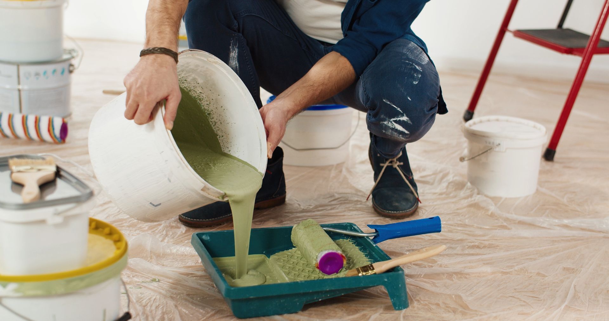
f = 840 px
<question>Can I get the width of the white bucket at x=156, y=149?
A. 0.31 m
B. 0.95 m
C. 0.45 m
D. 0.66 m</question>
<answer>A. 0.31 m</answer>
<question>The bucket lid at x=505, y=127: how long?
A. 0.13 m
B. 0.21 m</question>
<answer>B. 0.21 m</answer>
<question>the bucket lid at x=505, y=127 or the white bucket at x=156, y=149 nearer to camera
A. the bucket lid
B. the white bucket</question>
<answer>B. the white bucket</answer>
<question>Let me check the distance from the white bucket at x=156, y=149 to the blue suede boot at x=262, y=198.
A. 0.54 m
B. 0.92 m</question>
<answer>A. 0.54 m</answer>
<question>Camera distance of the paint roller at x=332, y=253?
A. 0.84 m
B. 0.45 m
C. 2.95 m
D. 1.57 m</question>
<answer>D. 1.57 m</answer>
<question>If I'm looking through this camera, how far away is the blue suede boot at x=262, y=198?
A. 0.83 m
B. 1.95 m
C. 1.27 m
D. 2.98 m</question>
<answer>B. 1.95 m</answer>
